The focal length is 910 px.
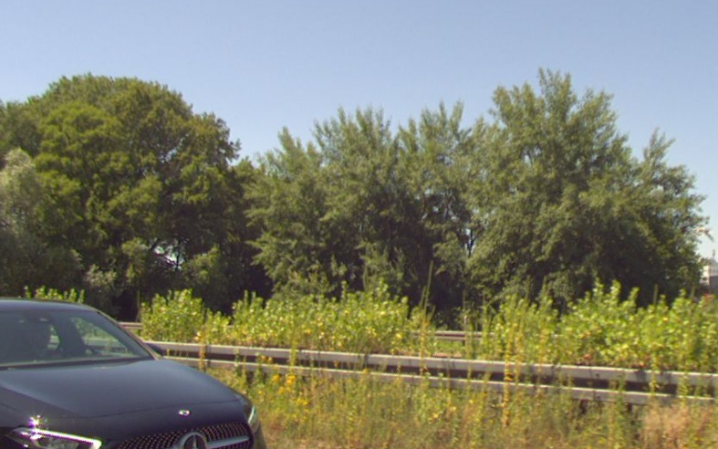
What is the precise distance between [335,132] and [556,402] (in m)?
39.4

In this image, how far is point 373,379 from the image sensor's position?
30.2 feet

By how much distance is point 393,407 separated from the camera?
30.8 feet

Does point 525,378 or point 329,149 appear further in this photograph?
point 329,149

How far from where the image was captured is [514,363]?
827 cm

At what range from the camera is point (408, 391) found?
9.14 metres

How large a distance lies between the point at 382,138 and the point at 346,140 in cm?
231

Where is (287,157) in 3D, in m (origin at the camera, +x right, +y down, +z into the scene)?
(-3.56, -3.27, 46.53)

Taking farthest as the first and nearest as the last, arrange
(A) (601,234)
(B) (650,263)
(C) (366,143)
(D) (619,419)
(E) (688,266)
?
(C) (366,143), (E) (688,266), (B) (650,263), (A) (601,234), (D) (619,419)

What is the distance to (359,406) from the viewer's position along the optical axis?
384 inches

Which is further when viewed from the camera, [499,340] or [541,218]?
[541,218]

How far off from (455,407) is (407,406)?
0.48m

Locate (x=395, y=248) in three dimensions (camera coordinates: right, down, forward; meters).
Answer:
(1.77, 1.14, 42.98)

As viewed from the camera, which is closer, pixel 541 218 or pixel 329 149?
pixel 541 218

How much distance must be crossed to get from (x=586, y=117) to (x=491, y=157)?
4.66 m

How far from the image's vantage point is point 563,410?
25.0 ft

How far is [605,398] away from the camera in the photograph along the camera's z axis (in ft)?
25.8

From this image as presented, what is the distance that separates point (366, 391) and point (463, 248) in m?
35.7

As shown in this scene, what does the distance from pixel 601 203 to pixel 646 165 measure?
32.1 feet

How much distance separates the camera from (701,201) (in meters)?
39.9

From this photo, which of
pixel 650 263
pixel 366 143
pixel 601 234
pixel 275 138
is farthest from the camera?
pixel 275 138

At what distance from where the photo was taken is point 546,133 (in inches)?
1388

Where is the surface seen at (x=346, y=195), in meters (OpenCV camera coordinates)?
(-0.62, -1.40, 46.13)
